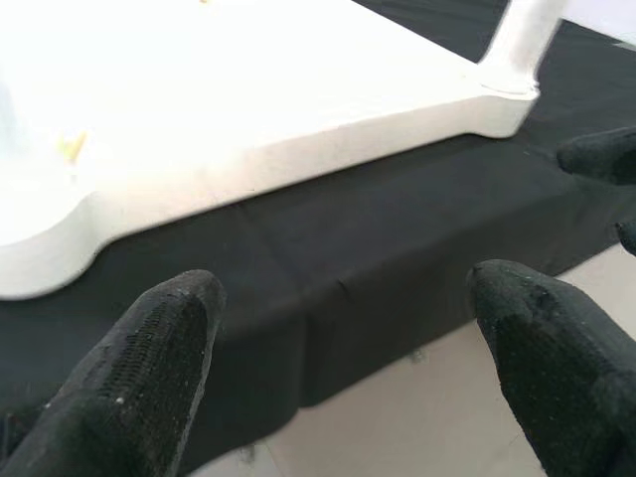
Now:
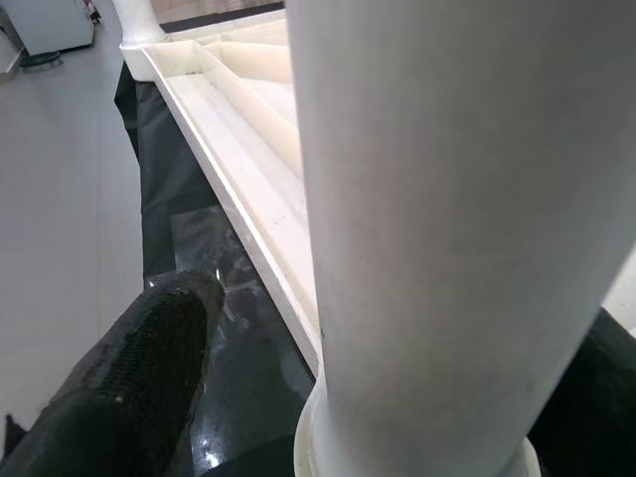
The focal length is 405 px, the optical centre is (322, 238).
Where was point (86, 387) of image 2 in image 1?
on the gripper
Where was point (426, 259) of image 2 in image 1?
out of view
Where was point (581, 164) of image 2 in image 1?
out of view
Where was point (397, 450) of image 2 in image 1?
out of view
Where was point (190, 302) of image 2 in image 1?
on the gripper
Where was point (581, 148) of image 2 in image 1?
out of view
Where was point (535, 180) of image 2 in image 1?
out of view
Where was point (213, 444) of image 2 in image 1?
out of view
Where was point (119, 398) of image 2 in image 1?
on the gripper
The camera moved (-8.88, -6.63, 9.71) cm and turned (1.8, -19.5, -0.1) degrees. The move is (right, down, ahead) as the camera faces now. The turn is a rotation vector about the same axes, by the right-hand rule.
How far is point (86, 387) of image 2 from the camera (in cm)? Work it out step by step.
Match in image 1: it moves with the camera, so can't triangulate
Depth ≈ 5.8 cm
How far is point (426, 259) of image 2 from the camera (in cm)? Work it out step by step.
Match in image 1: out of view, so can't triangulate
Depth ≈ 5.1 cm
